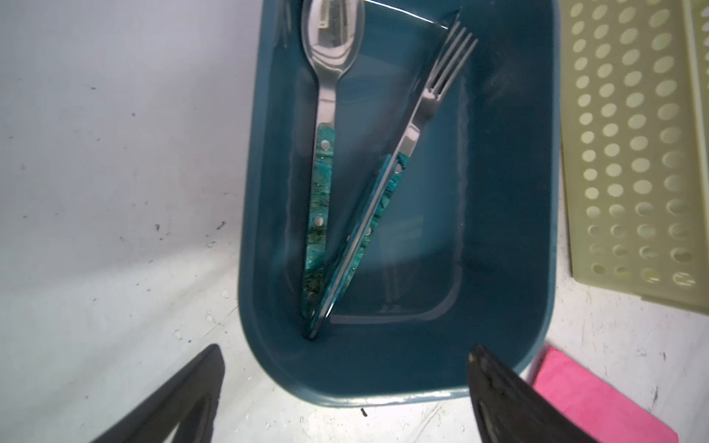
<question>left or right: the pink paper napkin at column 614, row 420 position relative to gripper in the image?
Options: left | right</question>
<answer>right</answer>
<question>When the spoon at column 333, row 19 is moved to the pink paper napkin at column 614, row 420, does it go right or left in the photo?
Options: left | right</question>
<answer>right</answer>
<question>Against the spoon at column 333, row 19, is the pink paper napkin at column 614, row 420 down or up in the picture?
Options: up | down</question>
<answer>down</answer>
